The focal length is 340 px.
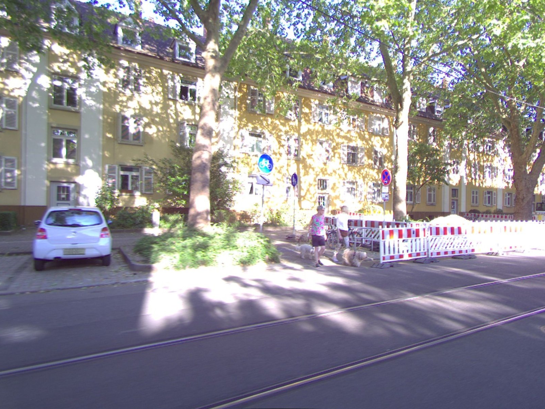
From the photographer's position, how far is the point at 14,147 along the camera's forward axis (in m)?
17.8

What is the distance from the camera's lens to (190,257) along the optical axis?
844 centimetres

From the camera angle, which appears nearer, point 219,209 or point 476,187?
point 219,209

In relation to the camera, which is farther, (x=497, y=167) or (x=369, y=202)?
(x=497, y=167)

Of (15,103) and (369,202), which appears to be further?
(369,202)

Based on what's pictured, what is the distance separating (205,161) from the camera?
10.5 m

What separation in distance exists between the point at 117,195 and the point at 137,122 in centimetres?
441

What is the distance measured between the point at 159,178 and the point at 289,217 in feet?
26.8

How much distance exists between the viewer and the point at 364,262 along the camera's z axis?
369 inches

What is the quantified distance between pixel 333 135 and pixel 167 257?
2175 centimetres

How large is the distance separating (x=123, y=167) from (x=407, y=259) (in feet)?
56.4

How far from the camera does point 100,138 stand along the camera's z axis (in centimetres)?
1972

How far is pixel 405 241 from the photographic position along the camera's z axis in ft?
32.0

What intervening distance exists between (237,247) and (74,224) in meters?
3.96

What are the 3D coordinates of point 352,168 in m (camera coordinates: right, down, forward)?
(6.88, -2.96, 28.50)

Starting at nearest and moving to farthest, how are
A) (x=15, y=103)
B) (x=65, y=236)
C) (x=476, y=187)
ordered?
(x=65, y=236)
(x=15, y=103)
(x=476, y=187)

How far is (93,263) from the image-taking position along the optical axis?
8.30 meters

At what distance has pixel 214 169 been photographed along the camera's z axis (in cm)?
1980

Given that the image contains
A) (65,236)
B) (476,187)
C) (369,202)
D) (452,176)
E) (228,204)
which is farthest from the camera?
(476,187)

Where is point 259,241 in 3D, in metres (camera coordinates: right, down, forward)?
(-0.35, 1.02, 9.55)

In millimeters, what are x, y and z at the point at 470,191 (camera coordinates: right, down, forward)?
(22452, -1420, 37213)

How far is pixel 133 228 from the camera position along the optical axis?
1697cm

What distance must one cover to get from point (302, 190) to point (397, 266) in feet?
57.3
